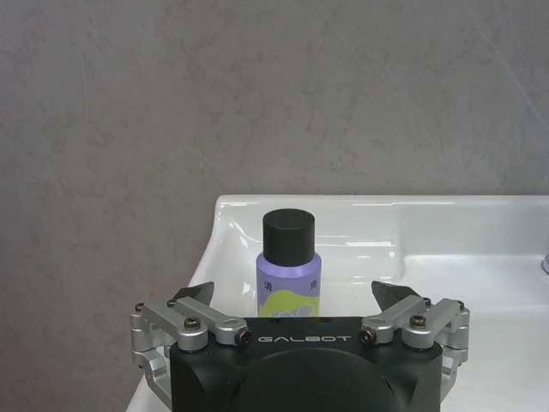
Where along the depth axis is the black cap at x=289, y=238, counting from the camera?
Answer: approx. 20.4 cm
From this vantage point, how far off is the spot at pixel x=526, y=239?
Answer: approx. 38.7 cm
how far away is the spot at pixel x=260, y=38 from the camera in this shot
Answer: approx. 34.9 cm
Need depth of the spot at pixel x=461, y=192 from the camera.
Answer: approx. 40.4 cm
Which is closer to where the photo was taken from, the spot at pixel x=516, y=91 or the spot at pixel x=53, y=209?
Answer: the spot at pixel x=516, y=91
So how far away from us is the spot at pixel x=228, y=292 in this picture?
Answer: approx. 31.0 cm
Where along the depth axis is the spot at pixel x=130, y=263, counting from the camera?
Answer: approx. 46.2 cm
